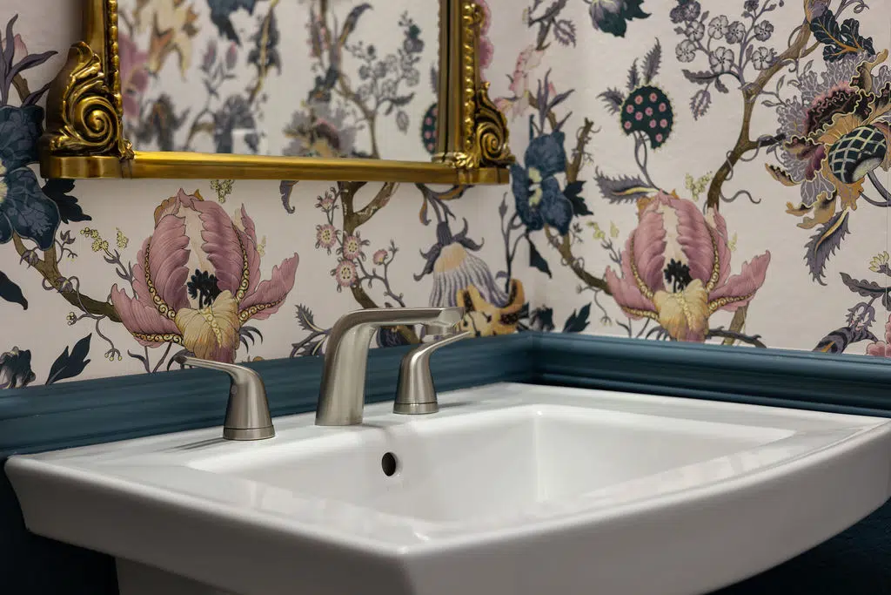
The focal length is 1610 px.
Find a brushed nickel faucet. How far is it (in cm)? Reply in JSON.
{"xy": [357, 356], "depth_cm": 147.7}
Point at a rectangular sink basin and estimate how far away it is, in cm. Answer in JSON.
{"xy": [493, 462], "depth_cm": 153.3}
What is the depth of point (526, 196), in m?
1.788
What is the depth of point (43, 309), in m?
1.372
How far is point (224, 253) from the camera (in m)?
1.492
